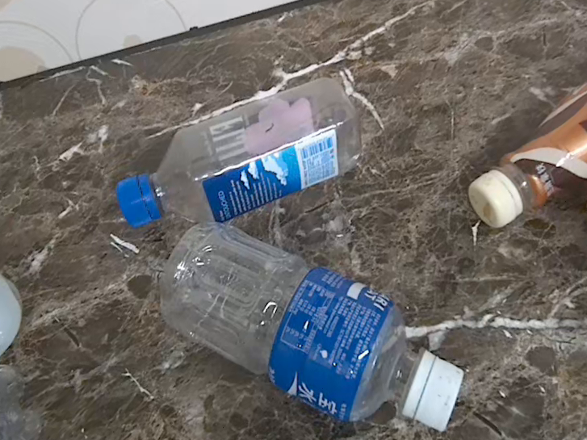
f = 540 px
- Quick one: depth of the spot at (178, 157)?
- 344 mm
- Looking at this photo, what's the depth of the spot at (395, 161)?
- 393 mm
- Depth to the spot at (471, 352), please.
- 314 mm
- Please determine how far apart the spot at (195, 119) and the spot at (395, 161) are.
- 162 mm
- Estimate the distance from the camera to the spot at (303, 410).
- 305 mm
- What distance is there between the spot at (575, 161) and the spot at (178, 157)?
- 249 mm
